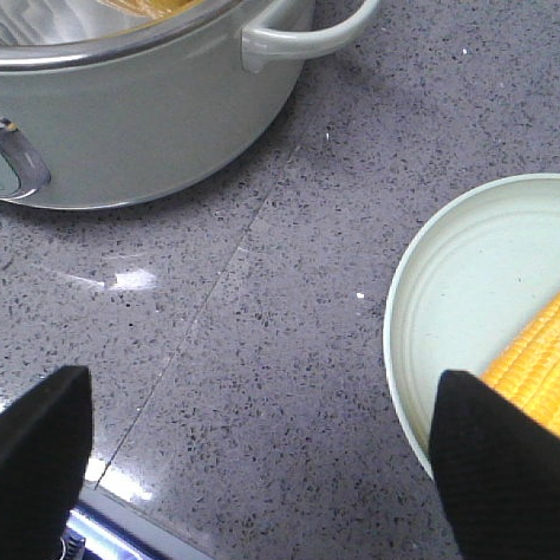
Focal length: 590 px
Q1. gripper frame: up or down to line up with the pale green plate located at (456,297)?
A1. down

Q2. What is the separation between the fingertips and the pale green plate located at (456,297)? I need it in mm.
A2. ~222 millimeters

